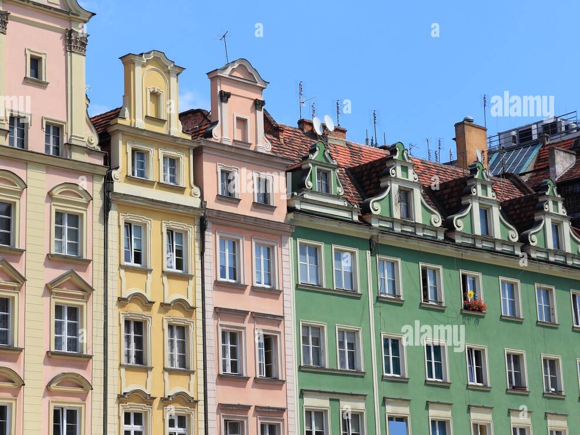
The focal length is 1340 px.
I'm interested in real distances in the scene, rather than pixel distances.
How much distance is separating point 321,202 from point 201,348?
361 inches

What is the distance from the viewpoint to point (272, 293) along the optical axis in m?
50.5

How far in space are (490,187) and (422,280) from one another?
23.7 feet

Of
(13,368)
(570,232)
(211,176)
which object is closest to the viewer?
(13,368)

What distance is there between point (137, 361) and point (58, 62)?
10825mm

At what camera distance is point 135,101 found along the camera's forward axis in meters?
48.5

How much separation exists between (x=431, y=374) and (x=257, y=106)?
42.7 ft

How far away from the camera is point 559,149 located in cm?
7289

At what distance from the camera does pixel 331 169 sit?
5464 centimetres

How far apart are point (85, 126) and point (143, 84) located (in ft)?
10.9

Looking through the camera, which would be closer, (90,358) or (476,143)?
(90,358)

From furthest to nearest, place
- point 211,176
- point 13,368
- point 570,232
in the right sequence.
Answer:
point 570,232, point 211,176, point 13,368

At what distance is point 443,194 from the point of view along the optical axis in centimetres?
6095

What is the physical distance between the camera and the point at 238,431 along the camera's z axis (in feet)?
157

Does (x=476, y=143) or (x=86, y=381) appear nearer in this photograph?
(x=86, y=381)

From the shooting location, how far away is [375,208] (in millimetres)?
55405

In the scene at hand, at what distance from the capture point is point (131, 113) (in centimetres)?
4833

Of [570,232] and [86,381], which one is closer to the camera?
[86,381]

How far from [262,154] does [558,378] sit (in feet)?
59.4

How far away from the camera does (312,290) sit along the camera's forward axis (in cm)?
5180

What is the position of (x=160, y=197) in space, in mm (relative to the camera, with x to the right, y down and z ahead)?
(-4626, -725, 47968)

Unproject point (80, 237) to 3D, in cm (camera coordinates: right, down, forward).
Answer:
(-713, 67, 4548)

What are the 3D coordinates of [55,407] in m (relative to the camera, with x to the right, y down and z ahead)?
(-7.58, 6.15, 43.31)
